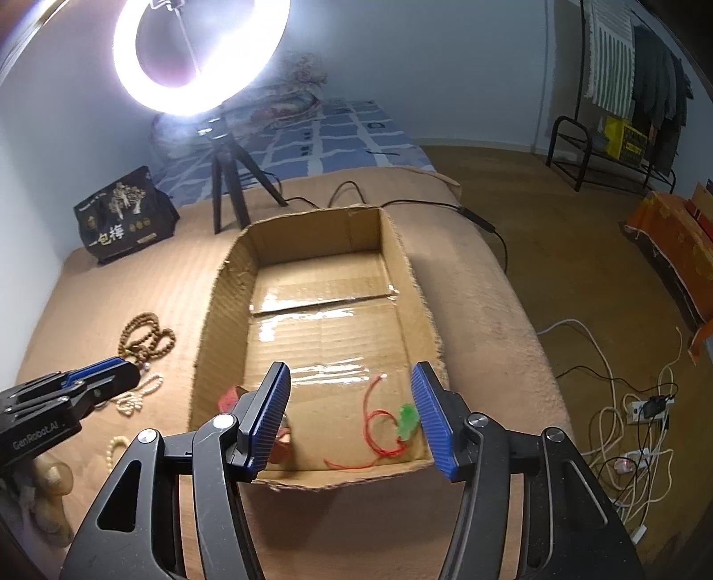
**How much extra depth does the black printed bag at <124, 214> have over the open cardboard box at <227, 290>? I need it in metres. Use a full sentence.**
The black printed bag at <124, 214> sits deeper in the scene than the open cardboard box at <227, 290>, by 0.125 m.

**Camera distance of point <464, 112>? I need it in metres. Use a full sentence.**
From the lens, point <464, 112> is about 1.272 m away.

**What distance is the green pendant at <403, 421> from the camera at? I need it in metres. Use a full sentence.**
Relative to the camera, the green pendant at <403, 421> sits at a depth of 0.191 m.

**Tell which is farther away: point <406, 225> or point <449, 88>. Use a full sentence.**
For point <406, 225> versus point <449, 88>, the deeper object is point <449, 88>.

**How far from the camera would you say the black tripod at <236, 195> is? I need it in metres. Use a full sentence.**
The camera is separated from the black tripod at <236, 195> by 0.330 m.

